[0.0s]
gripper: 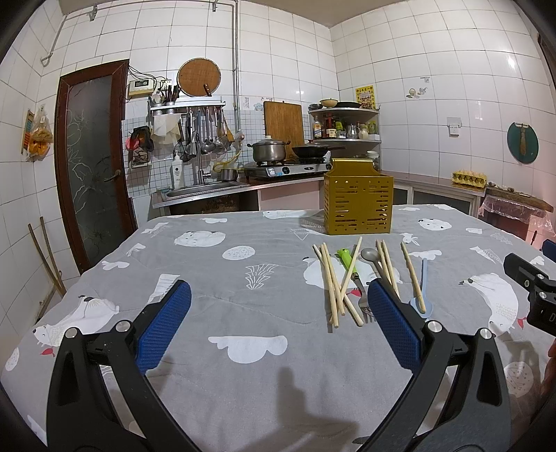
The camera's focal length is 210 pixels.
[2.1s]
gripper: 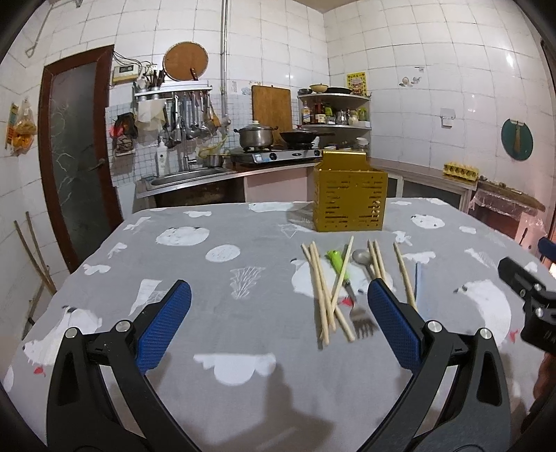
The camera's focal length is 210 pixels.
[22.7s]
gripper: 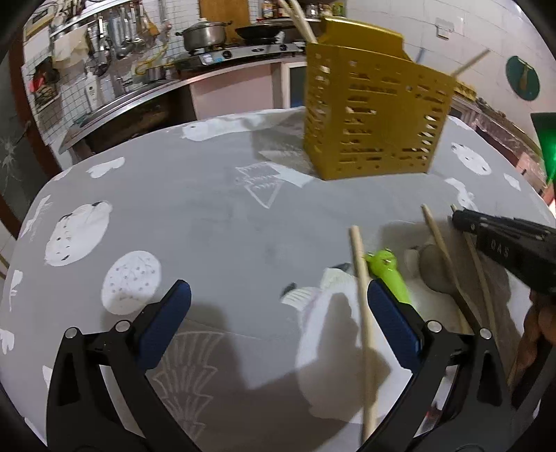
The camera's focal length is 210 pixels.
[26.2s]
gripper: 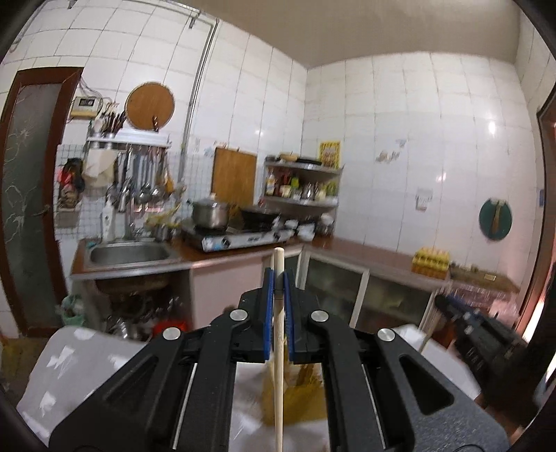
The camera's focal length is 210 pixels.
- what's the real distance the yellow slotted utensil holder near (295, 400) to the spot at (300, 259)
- Just about 1.41m.
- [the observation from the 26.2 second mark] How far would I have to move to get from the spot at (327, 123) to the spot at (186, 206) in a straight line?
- Around 1.62m.
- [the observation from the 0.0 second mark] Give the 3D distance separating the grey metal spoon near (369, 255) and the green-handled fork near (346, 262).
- I'd say 0.05m.
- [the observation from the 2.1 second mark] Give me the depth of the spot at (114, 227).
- 1.29m from the camera.
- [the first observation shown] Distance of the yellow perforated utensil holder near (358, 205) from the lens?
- I'd say 0.44m.
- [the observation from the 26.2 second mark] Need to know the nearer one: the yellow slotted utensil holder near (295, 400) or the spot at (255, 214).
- The yellow slotted utensil holder near (295, 400) is in front.
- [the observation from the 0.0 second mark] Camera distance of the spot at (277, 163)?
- Maybe 1.54m.
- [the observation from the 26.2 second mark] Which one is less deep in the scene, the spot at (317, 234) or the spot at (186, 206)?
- The spot at (186, 206), I think.
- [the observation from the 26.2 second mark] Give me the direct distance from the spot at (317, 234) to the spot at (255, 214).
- Looks like 0.79m.
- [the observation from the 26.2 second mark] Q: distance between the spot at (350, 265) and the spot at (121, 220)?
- Looks like 1.56m.
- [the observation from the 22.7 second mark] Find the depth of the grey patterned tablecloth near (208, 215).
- 0.18m from the camera.
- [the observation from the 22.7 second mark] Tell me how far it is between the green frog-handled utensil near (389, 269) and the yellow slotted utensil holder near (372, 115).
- 0.13m or so.
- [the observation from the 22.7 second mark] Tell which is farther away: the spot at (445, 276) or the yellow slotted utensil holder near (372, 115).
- The yellow slotted utensil holder near (372, 115) is further away.
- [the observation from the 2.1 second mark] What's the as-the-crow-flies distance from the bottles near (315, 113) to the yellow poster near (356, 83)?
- Straight line: 0.62m.
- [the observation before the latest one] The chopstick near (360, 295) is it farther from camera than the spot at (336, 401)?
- yes
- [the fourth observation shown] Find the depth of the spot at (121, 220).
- Close to 1.14m.
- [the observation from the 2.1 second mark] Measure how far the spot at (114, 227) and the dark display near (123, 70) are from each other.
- The distance is about 1.18m.
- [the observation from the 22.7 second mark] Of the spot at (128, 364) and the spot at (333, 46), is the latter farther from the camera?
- yes
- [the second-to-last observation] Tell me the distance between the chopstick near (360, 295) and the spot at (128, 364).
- I'd say 0.13m.
